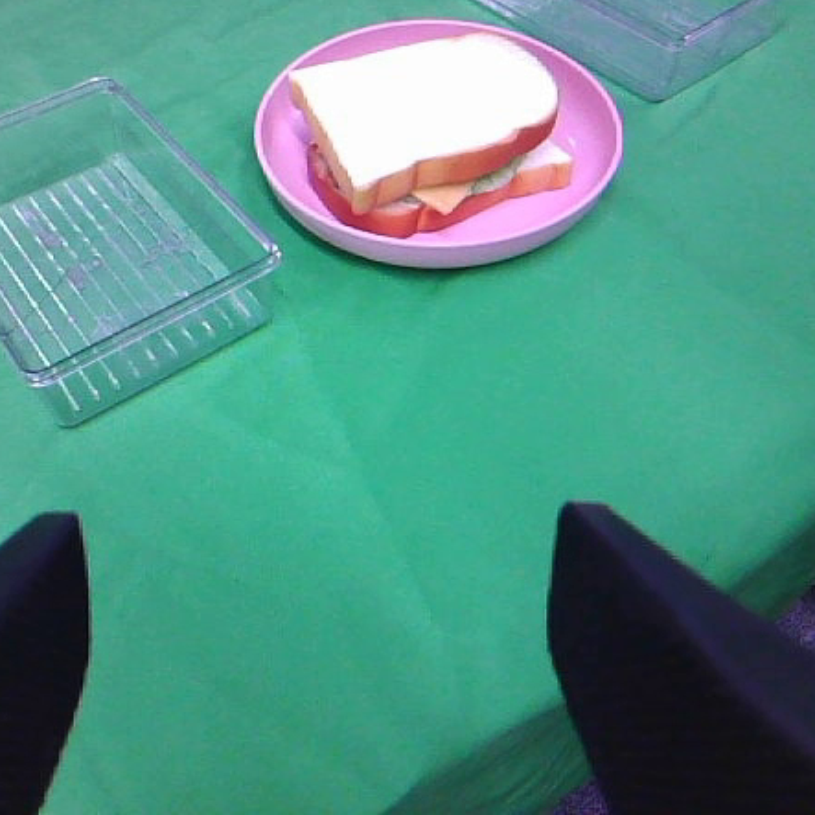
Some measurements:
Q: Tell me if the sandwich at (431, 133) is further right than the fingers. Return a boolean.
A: true
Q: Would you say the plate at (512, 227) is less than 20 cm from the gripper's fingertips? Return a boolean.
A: false
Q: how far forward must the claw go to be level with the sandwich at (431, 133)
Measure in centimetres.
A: 39.1 cm
